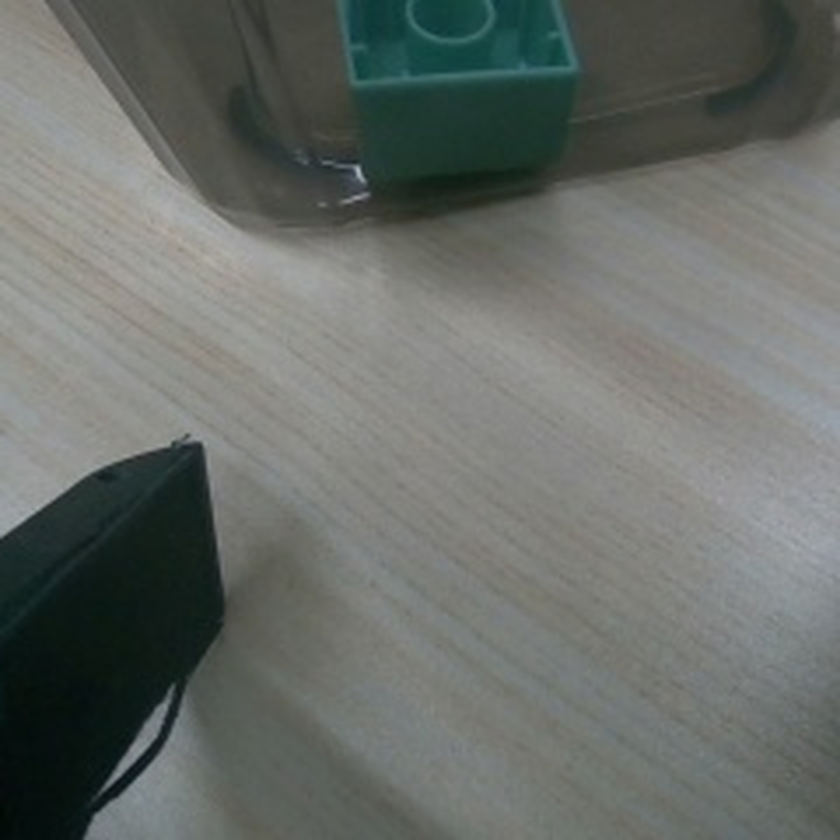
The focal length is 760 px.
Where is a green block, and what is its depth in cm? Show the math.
Location: (463, 68)
Edge pixels: (355, 91), (572, 91)
Size in the image = 572 - 355 = 217 px
True size ≈ 3.0 cm
Distance = focal length * true size / size in the image = 760 * 3.0 / 217 = 10.5 cm
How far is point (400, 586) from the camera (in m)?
0.098
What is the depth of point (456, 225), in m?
0.125
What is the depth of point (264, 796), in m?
0.087
